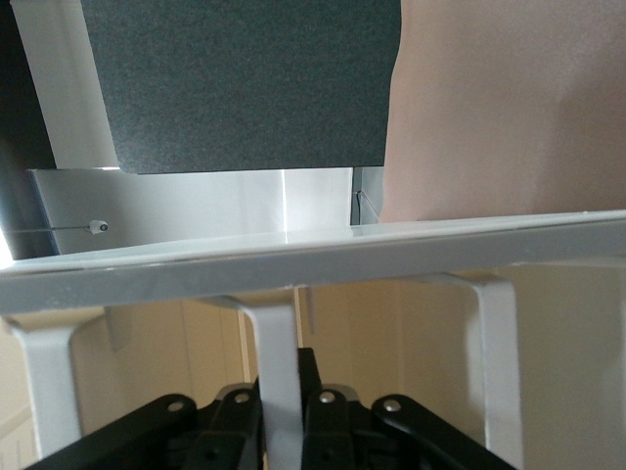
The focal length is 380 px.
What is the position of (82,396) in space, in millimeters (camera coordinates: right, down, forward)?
(-67, 45, 107)

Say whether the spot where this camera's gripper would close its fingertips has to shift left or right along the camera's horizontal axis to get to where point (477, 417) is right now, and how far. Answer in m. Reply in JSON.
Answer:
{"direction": "right", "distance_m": 0.066}

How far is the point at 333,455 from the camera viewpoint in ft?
0.28

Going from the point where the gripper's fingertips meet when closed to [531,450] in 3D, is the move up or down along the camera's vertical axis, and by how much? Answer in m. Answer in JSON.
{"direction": "down", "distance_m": 0.031}

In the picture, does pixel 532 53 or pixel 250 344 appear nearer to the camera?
pixel 250 344

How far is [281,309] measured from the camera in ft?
0.36

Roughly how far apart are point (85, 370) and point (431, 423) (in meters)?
0.10

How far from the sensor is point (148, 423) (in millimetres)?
104

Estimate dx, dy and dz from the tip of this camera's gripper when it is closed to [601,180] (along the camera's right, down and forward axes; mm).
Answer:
(156, -92, 28)

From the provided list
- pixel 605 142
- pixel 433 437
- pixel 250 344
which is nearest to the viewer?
pixel 433 437

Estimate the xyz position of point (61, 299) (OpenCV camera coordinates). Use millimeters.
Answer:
(-71, 17, 105)

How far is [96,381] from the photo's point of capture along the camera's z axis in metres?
0.11

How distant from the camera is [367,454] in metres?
0.11

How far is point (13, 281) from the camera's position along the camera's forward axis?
0.10m

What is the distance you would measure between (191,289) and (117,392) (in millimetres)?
51

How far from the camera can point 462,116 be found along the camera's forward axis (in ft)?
1.09

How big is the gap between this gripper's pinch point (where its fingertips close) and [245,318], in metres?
0.04

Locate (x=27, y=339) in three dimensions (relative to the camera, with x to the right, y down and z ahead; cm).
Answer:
(-7.9, 2.7, 10.3)

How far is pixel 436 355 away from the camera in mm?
160

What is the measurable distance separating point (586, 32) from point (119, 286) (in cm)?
24.8

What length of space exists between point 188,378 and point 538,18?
28.7 centimetres

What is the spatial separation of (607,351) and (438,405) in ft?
0.24

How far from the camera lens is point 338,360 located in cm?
24.0

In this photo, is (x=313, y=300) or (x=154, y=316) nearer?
(x=154, y=316)

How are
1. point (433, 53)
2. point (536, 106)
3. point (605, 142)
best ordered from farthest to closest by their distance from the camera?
point (433, 53) > point (536, 106) > point (605, 142)

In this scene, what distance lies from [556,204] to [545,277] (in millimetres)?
101

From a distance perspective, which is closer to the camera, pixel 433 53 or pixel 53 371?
pixel 53 371
